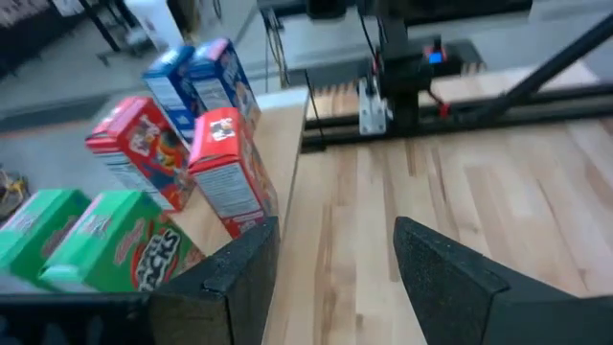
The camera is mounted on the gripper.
What depth would a depth sensor at the camera report for pixel <571, 165>? In meters, please. No need to be exact. 0.46 m
I need the actual distance from pixel <74, 132> to pixel <203, 96>, not the on-screen one. In meters, please. No need to be exact. 3.13 m
Give me the depth of pixel <74, 132>. In meters, please. No need to be exact. 2.79 m
Pixel <329, 110> closer than pixel <323, 312>? (Y/N) N
